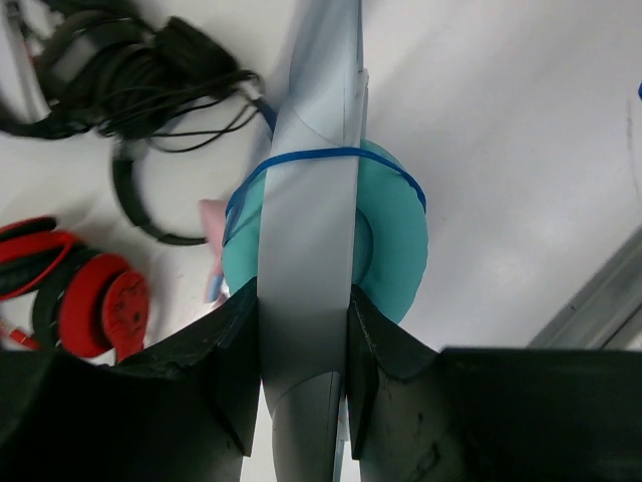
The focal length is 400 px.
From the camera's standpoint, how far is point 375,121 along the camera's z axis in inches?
13.83

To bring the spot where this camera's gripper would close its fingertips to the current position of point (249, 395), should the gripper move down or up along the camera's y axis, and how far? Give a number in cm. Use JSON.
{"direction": "down", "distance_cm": 2.9}

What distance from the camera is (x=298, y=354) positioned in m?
0.119

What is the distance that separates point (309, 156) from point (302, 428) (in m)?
0.083

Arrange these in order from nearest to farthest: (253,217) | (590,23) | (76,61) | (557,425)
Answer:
1. (557,425)
2. (253,217)
3. (76,61)
4. (590,23)

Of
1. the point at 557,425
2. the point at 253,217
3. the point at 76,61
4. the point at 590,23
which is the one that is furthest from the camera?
the point at 590,23

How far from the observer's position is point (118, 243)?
363 millimetres

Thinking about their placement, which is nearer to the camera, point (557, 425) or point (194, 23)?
point (557, 425)

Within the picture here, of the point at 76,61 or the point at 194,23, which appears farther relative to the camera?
the point at 194,23

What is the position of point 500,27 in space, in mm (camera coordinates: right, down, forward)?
(158, -191, 344)

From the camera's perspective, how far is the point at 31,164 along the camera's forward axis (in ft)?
1.184

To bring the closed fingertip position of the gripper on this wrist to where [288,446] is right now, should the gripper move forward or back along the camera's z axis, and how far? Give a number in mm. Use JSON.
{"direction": "back", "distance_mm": 29}

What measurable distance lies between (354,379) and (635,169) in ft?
1.251

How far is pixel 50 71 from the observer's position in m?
0.291

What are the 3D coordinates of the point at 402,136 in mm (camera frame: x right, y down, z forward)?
(73, -97, 351)

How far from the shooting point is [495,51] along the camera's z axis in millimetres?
345

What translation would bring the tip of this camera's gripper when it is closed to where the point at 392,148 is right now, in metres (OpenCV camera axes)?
(0.070, -0.103, 0.203)

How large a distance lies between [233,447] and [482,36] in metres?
0.377

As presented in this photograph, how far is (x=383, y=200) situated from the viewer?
13.8 cm

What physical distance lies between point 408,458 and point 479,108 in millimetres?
353

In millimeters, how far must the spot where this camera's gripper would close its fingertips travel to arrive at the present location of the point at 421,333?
242

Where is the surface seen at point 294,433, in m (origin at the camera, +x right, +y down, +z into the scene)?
(-0.008, 0.057, 0.119)

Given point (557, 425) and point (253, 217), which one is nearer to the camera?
point (557, 425)

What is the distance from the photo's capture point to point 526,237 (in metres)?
0.354

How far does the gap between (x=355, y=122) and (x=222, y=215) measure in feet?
0.687

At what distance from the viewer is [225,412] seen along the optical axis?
0.090 meters

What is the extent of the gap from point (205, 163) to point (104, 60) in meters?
0.108
